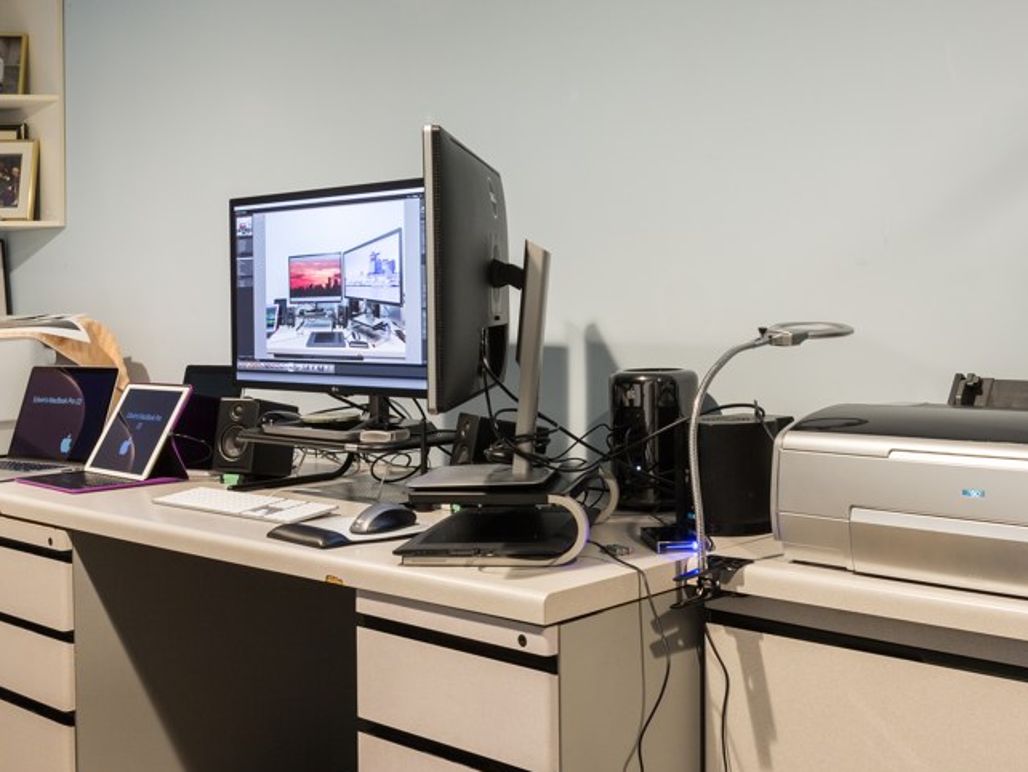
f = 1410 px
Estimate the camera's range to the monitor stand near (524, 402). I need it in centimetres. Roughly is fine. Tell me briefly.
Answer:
Close to 201 cm.
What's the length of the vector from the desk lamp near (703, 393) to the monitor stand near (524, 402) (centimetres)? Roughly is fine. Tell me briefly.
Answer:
Roughly 29 cm in a straight line.
